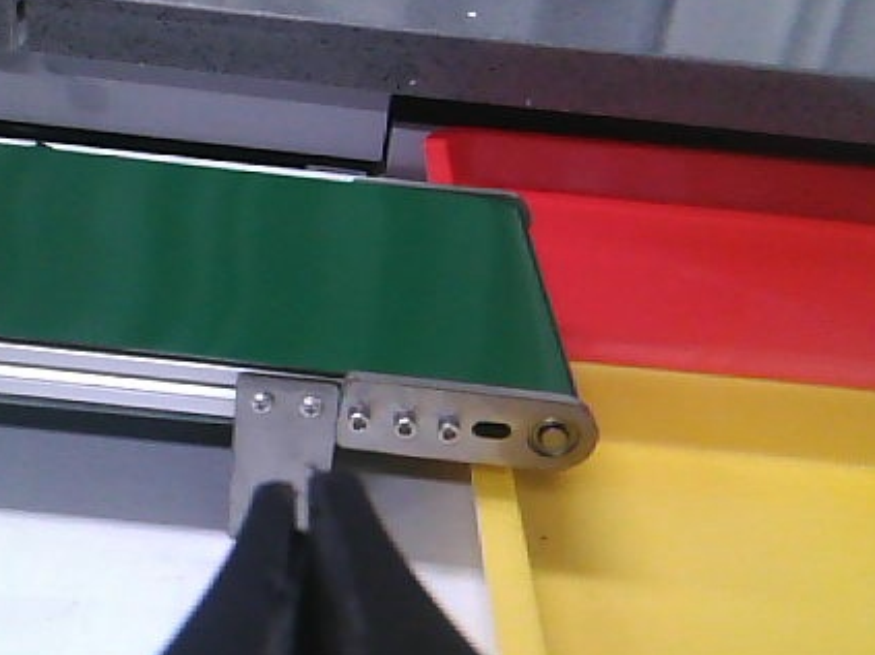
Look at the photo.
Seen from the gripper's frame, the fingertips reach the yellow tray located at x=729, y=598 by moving fourteen centimetres to the right, fifteen centimetres down and nineteen centimetres forward.
